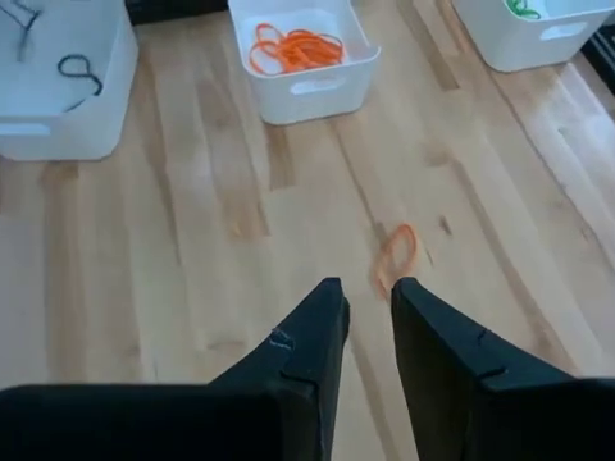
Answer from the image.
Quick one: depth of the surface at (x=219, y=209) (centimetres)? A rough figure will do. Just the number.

43

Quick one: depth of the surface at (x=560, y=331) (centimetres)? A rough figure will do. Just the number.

37

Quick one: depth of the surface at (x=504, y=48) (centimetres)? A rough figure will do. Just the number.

47

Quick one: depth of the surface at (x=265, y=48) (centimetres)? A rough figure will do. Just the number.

51

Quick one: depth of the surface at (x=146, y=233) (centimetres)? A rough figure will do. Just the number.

42

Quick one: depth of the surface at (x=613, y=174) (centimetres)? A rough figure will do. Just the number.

44

